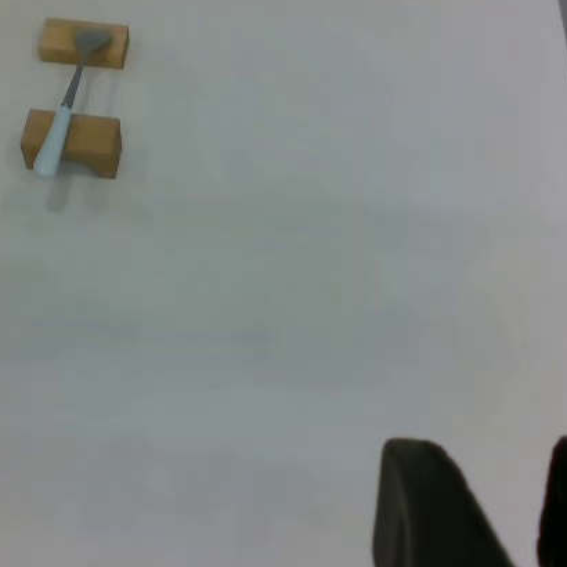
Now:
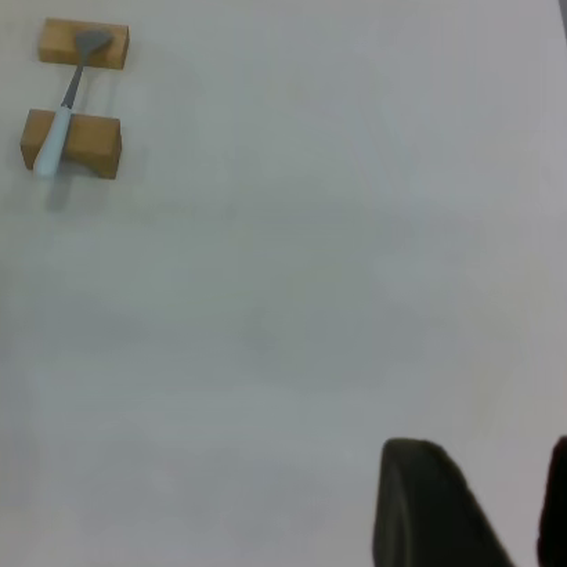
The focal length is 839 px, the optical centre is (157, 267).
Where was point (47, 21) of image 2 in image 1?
[47, 21]
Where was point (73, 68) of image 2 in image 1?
[74, 68]
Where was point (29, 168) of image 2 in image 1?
[29, 167]
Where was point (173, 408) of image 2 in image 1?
[173, 409]
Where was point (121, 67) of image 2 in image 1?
[121, 66]
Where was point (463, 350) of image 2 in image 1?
[463, 351]
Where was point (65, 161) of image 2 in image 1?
[65, 160]
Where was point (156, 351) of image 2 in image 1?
[156, 352]
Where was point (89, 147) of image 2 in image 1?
[89, 146]
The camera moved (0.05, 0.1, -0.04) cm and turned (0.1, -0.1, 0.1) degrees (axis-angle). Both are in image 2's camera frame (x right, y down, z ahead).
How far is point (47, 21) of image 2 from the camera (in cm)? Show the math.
Same point in image 1: (47, 21)
Lens distortion: small
With the camera's turn undone = (47, 21) rotated by (-0.1, 0.1, -0.1) degrees = (48, 23)
Parallax in y = 23 − 21 = 2 px, too small to triangulate
Depth ≈ 62.3 cm
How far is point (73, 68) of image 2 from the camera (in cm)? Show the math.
Same point in image 1: (74, 68)
Lens distortion: small
With the camera's turn undone = (74, 68) rotated by (-0.1, 0.1, -0.1) degrees = (75, 70)
Parallax in x = 75 − 73 = 2 px, too small to triangulate
Depth ≈ 61.8 cm
